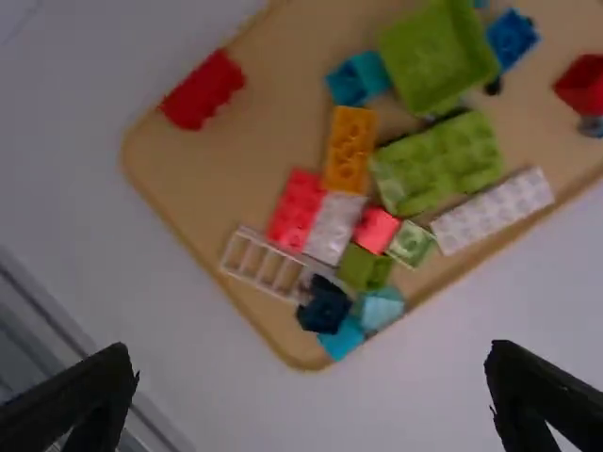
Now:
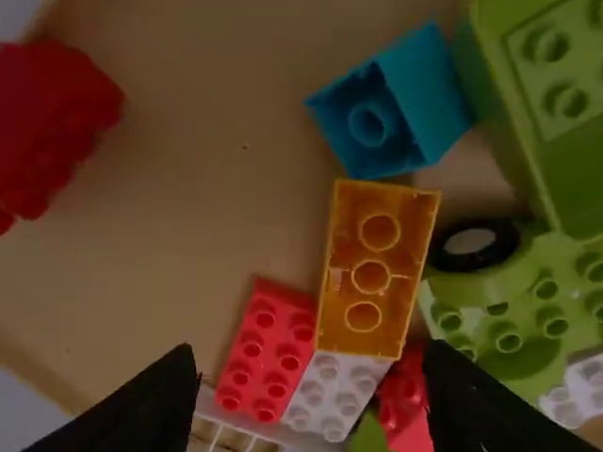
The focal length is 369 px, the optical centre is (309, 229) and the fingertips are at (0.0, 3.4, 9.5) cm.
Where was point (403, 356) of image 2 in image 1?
[366, 206]
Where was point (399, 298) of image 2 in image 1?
[361, 163]
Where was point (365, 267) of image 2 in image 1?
[348, 148]
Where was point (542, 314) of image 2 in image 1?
[425, 172]
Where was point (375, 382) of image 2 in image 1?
[353, 223]
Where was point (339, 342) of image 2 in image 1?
[335, 186]
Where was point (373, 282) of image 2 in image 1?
[351, 155]
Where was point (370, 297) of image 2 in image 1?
[350, 162]
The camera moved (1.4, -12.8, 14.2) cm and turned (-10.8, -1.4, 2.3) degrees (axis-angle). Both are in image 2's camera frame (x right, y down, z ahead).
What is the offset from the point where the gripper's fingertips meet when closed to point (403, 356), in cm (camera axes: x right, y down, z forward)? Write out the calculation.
In image 1: (366, 206)
Lens distortion: small
Corrected for the turn = (366, 206) rotated by (10.8, 1.4, -2.3) degrees = (375, 132)
Disparity in y = 132 - 356 = -224 px
Pixels from centre = 132 - 229 = -97 px
Depth = (focal length · move down - pixels from centre · move ahead) / disparity = (369 · (-12.8) - (-97) · 14.2) / (-224) = (-4723.2 - (-1377.4)) / (-224) = -3345.8 / (-224) = 14.9 cm
Right of the camera = (x - centre x) · depth / focal length = (403 - 309) · 14.9 / 369 = 3.8 cm
Down from the camera = (y - centre y) · depth / focal length = (356 - 229) · 14.9 / 369 = 5.1 cm
Offset = (right, down, depth) - fingertips = (3.8, 5.1, 14.9) - (0.0, 3.4, 9.5) = (3.8, 1.7, 5.4) cm
Between the fingers? no
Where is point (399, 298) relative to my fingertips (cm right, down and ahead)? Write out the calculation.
In image 1: (361, 163)
Lens distortion: small
Corrected for the turn = (361, 163) rotated by (10.8, 1.4, -2.3) degrees = (369, 85)
Disparity in y = 85 - 298 = -213 px
Pixels from centre = 85 - 229 = -144 px
Depth = (focal length · move down - pixels from centre · move ahead) / disparity = (369 · (-12.8) - (-144) · 14.2) / (-213) = (-4723.2 - (-2044.8)) / (-213) = -2678.4 / (-213) = 12.6 cm
Right of the camera = (x - centre x) · depth / focal length = (399 - 309) · 12.6 / 369 = 3.1 cm
Down from the camera = (y - centre y) · depth / focal length = (298 - 229) · 12.6 / 369 = 2.4 cm
Offset = (right, down, depth) - fingertips = (3.1, 2.4, 12.6) - (0.0, 3.4, 9.5) = (3.1, -1.0, 3.1) cm
Between the fingers? no
